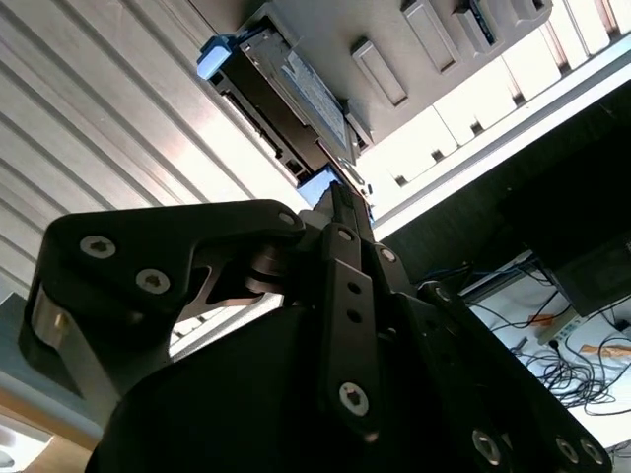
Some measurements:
Check whether the distance from the camera to the spot at pixel (544,164) exceeds 3000 millimeters. Format: JSON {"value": false}
quick q: the spot at pixel (360,16) under 640 millimeters from the cam? Format: JSON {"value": true}
The spot at pixel (274,101) nearer to the lens than the spot at pixel (461,261)? Format: JSON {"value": true}
what is distance of the spot at pixel (588,91) to the camera
(in mm) Format: JSON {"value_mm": 320}
